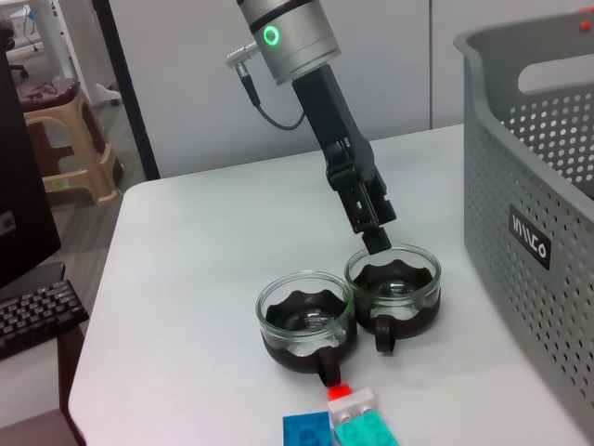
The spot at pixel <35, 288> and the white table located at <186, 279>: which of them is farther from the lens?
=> The spot at pixel <35, 288>.
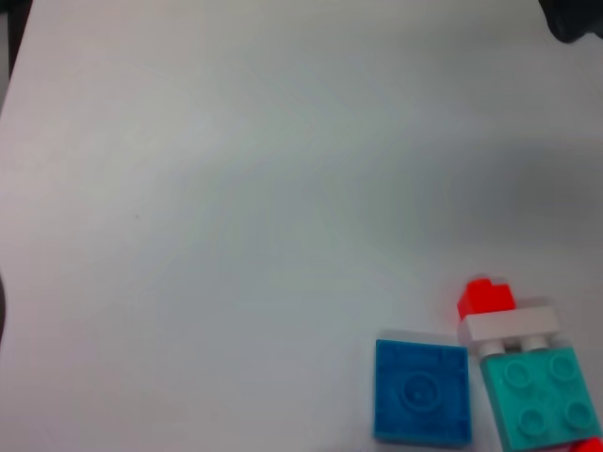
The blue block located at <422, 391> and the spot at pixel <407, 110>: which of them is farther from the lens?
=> The spot at pixel <407, 110>.
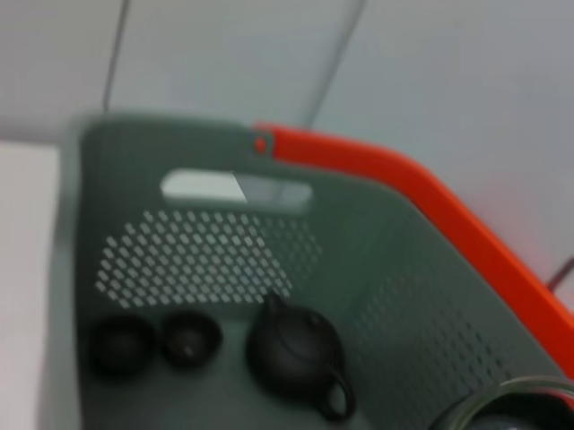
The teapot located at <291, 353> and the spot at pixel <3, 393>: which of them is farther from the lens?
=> The teapot located at <291, 353>.
